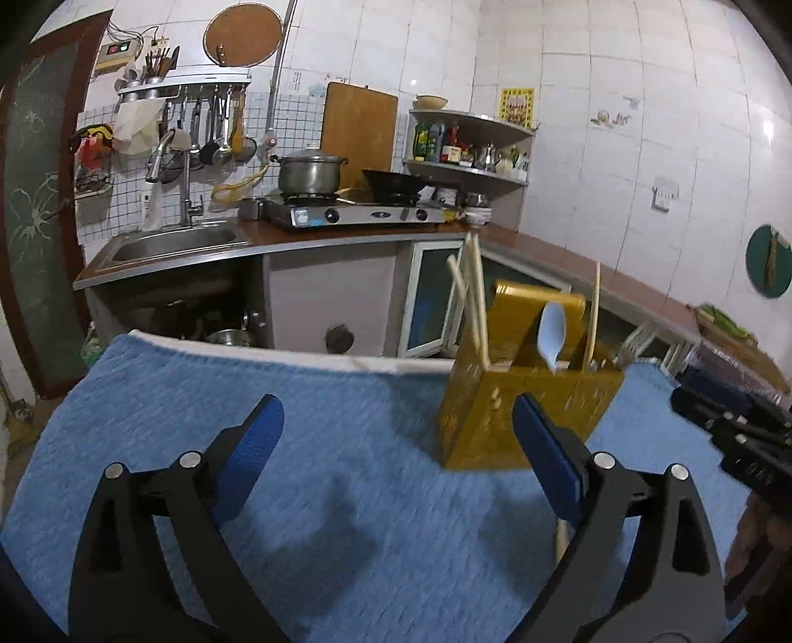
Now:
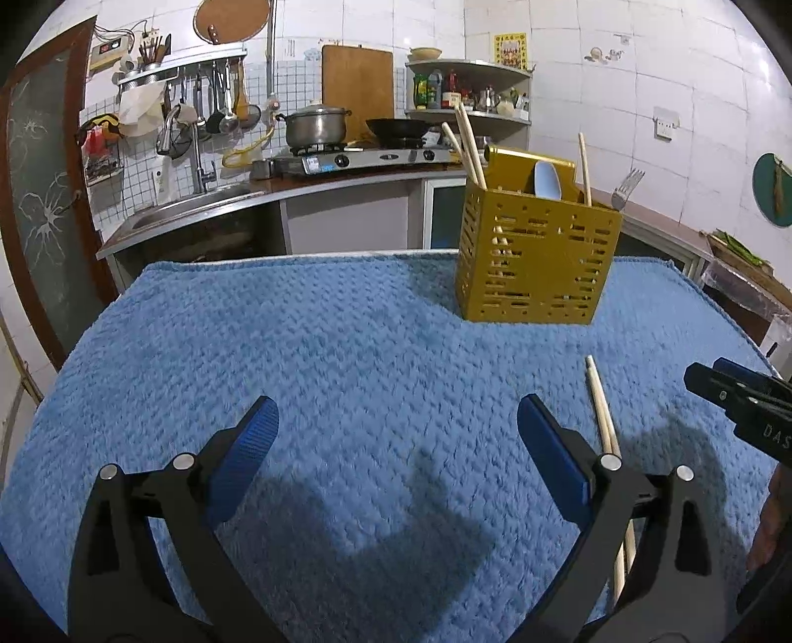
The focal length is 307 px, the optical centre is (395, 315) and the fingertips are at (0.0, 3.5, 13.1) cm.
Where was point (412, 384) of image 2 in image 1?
[385, 550]
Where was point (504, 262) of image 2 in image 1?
[494, 419]
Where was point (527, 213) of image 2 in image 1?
[527, 386]
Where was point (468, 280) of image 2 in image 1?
[452, 427]
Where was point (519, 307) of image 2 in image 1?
[502, 455]
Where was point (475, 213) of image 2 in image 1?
[471, 376]
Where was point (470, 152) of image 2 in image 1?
[476, 301]
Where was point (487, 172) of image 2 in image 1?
[490, 319]
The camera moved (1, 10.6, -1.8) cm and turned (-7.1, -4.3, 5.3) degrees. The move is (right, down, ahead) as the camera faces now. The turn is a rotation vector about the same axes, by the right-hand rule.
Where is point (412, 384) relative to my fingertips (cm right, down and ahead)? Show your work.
In image 1: (385, 550)
Lens distortion: too large to triangulate
Estimated depth: about 22.7 cm
Right of the camera = (x - centre x) * depth / focal length = (412 - 395) * 22.7 / 307 = 1.3 cm
Down from the camera = (y - centre y) * depth / focal length = (384 - 315) * 22.7 / 307 = 5.1 cm
From the fingertips = (right, down, depth) - fingertips = (1.3, 5.1, 22.7) - (0.0, 3.5, 13.1) = (1.3, 1.6, 9.6) cm
Would the fingertips close on that exact spot? no
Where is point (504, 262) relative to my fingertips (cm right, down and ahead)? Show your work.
In image 1: (494, 419)
Lens distortion: too large to triangulate
Estimated depth: about 26.4 cm
Right of the camera: about 9.9 cm
Down from the camera: about -4.9 cm
From the fingertips = (right, down, depth) - fingertips = (9.9, -4.9, 26.4) - (0.0, 3.5, 13.1) = (9.9, -8.4, 13.3) cm
Would the fingertips close on that exact spot? no
